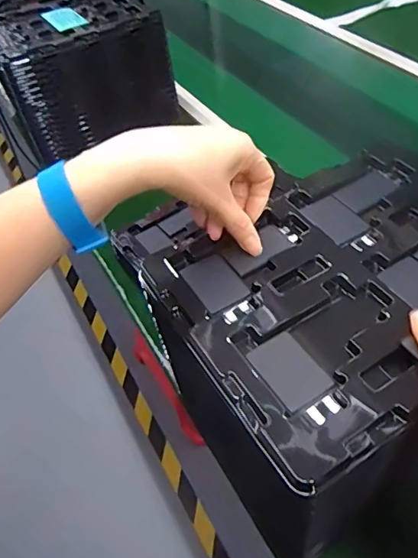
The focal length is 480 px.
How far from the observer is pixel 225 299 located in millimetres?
363

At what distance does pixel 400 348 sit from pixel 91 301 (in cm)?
149.3

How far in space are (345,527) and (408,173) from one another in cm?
33.3

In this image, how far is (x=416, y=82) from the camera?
0.959m

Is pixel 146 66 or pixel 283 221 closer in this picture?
pixel 283 221

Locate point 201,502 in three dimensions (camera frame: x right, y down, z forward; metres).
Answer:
(-0.018, 0.564, 1.205)

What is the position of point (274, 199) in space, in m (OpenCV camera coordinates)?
(0.059, -0.070, 0.422)

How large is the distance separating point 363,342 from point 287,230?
0.129 meters

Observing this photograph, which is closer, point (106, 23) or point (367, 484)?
point (367, 484)

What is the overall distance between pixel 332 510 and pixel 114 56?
2.547 ft

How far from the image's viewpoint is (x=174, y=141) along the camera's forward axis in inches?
13.18

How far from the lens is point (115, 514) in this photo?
3.087 feet

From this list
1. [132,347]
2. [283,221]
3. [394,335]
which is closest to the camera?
[394,335]

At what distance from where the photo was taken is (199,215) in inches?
15.70

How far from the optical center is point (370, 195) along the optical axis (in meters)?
0.418

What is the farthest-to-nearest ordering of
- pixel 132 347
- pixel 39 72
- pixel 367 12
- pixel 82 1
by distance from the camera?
pixel 132 347
pixel 367 12
pixel 82 1
pixel 39 72

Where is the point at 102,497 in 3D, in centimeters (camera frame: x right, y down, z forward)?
(-20.5, 42.4, 93.5)

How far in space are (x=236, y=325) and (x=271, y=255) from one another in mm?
71

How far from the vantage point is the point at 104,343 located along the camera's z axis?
1569mm

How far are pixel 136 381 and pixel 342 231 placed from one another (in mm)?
1147

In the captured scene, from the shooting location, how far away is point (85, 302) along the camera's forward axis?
1.693m

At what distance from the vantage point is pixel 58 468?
903 mm

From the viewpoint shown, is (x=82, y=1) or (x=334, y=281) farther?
(x=82, y=1)
